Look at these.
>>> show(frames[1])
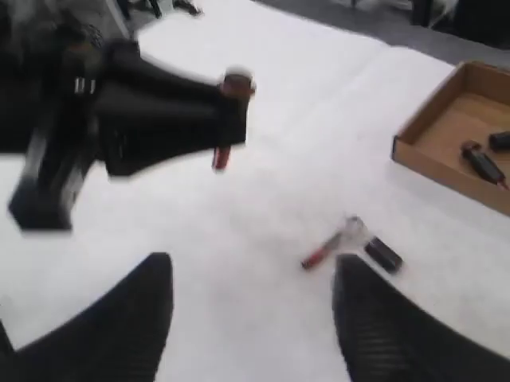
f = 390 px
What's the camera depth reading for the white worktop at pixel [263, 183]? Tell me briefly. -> The camera is separated from the white worktop at pixel [263, 183] by 46.1 centimetres.
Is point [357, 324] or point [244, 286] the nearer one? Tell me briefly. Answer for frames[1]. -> Between point [244, 286] and point [357, 324], the nearer to the camera turns out to be point [357, 324].
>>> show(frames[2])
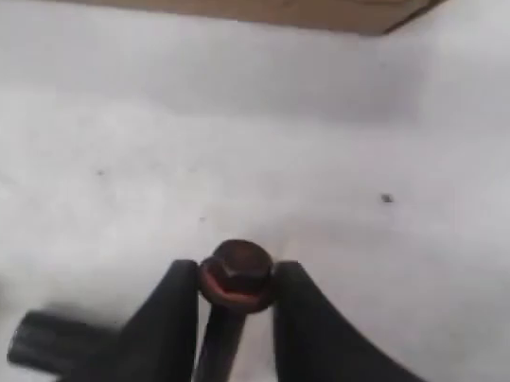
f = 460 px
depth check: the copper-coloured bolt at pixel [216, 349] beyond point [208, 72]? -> no
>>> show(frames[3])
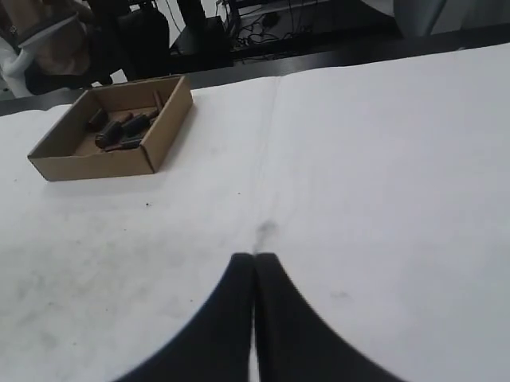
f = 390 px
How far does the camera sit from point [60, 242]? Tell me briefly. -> Looking through the camera, point [60, 242] is about 38.5 centimetres away.
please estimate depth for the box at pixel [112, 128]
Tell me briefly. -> The box at pixel [112, 128] has a depth from the camera of 50.7 centimetres.
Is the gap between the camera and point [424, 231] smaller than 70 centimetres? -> yes
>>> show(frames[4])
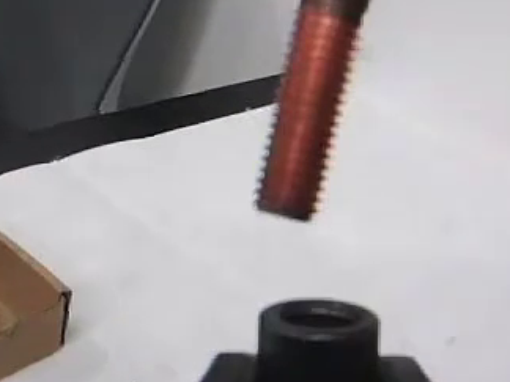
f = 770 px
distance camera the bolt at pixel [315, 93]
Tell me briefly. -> The depth of the bolt at pixel [315, 93] is 10.3 centimetres.
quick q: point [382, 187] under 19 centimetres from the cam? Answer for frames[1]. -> no
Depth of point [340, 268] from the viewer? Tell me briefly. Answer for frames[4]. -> Point [340, 268] is at a depth of 58.1 centimetres.
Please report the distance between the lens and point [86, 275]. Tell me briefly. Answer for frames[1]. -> Seen from the camera, point [86, 275] lies at a depth of 41.8 centimetres.
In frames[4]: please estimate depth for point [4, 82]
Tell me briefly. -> Point [4, 82] appears at a camera distance of 113.3 centimetres.
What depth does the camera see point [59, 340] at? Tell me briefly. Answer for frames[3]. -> Point [59, 340] is at a depth of 30.1 centimetres.
